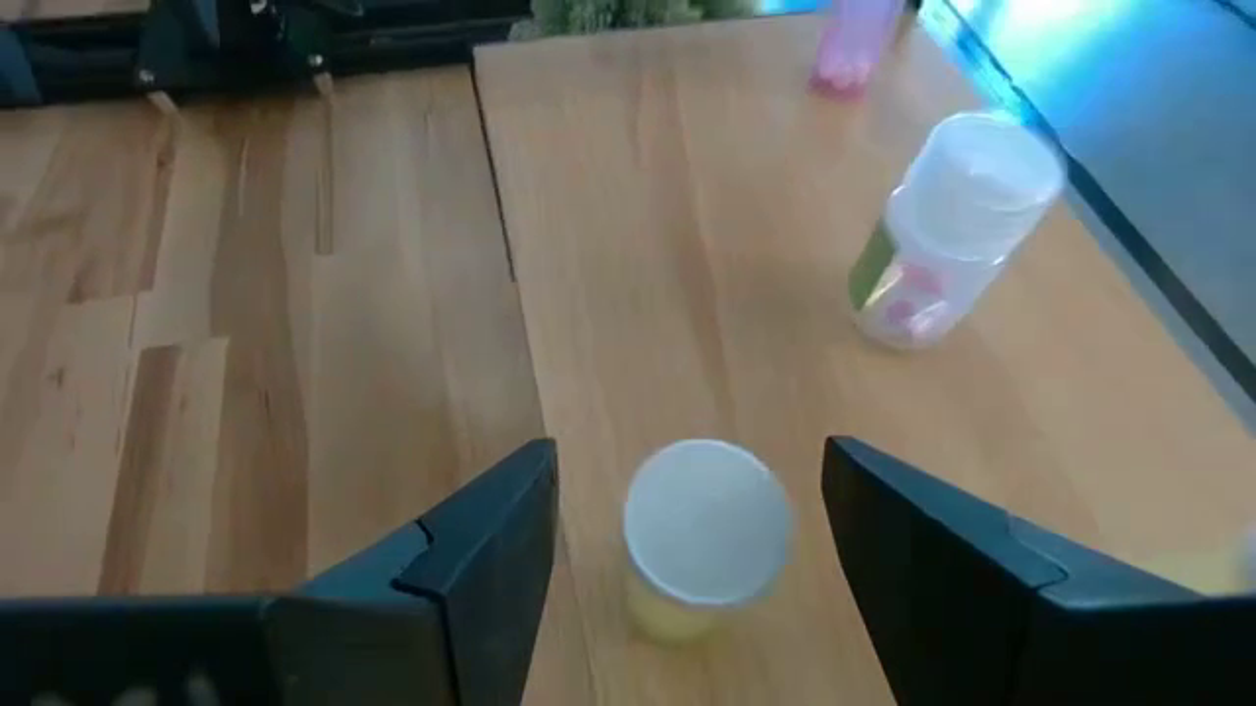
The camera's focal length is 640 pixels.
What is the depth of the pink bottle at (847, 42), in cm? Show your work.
True span ~ 2.3 cm
Edges: (822, 35), (881, 52)
Apparent span = sqrt((881 - 822)**2 + (52 - 35)**2) = 61 px
Depth = focal length * true span / apparent span = 640 * 2.3 / 61 = 24.1 cm
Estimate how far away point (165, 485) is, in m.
0.301
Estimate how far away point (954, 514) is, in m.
0.075
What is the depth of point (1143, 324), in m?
0.196
